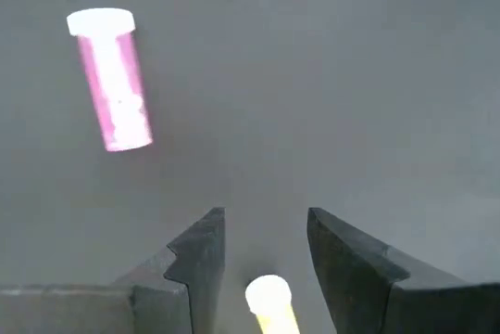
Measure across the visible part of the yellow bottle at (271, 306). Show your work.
True span ≈ 2.8 cm
Edge pixels: (250, 311), (291, 302)
Apparent span = √((291 − 250)² + (311 − 302)²) = 42 px
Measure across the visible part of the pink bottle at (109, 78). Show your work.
True span ≈ 2.6 cm
Edge pixels: (88, 84), (140, 71)
Apparent span = √((140 − 88)² + (84 − 71)²) = 54 px
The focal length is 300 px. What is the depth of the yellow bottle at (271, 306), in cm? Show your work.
Distance from the camera = focal length × true span ÷ apparent span = 300 × 2.8 ÷ 42 = 20.0 cm
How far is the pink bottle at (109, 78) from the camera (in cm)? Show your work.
Distance from the camera = focal length × true span ÷ apparent span = 300 × 2.6 ÷ 54 = 14.4 cm
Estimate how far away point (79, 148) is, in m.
0.16
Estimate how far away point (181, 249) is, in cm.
7.2
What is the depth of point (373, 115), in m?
0.20
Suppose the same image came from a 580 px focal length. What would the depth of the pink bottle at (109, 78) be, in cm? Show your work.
Distance from the camera = focal length × true span ÷ apparent span = 580 × 2.6 ÷ 54 = 27.9 cm
